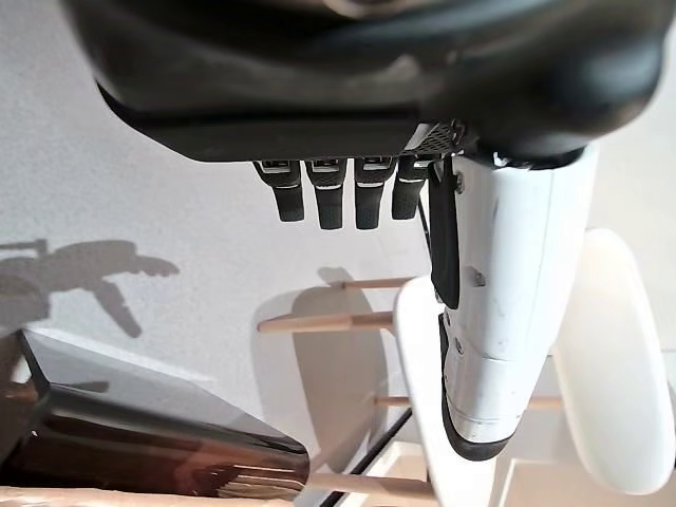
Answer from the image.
* **the surface at (529, 462) compared to the surface at (112, 289), nearer:** the surface at (112, 289)
* **camera distance difference the surface at (657, 303) vs the surface at (124, 330):** 59.3 cm
* **range to the surface at (389, 224):** 135.9 cm
* **which farther the surface at (104, 111) or the surface at (29, 243):** the surface at (104, 111)
* **the surface at (657, 303) to the surface at (124, 330) straight line:** 153.2 cm
